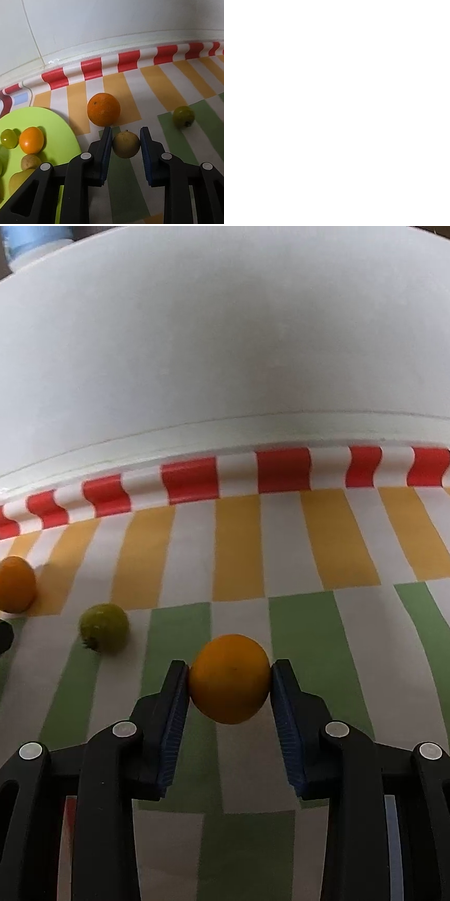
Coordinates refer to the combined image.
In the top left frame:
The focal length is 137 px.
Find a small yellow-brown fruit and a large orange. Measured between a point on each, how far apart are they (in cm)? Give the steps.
Small yellow-brown fruit: at (126, 144), depth ≈ 10.8 cm
Large orange: at (103, 108), depth ≈ 15.2 cm
Gap in the image plane ≈ 3.7 cm
Depth gap = 15.2 − 10.8 = 4.4 cm
Distance = √(gap in the image plane² + depth gap²) = √(3.7² + 4.4²) = 5.7 cm
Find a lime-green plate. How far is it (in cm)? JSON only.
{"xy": [56, 123], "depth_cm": 15.6}
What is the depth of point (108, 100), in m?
0.16
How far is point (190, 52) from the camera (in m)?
0.26
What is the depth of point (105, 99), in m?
0.16
